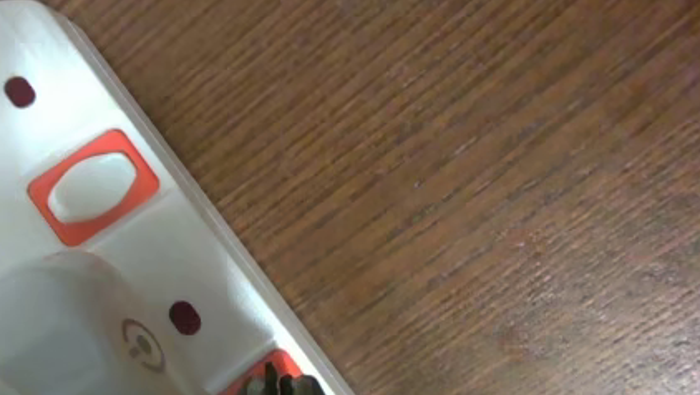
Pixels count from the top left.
- Farther one, point (x=372, y=236) or point (x=67, y=211)?
- point (x=372, y=236)
- How far from the camera would you say point (x=616, y=158) is (cm)? Roughly is fine. Say it as you would aloud.
- thirteen centimetres
- camera to point (x=425, y=72) distance pls
In cm, please. Roughly is fine. Say it as you would aloud.
- thirteen centimetres
- Is point (x=63, y=248) nearer to the camera than point (x=588, y=261), or the other way round?
- point (x=63, y=248)
- Distance of point (x=375, y=42) from the lens (cm)? Roughly is fine. Say it as you would aloud.
- thirteen centimetres
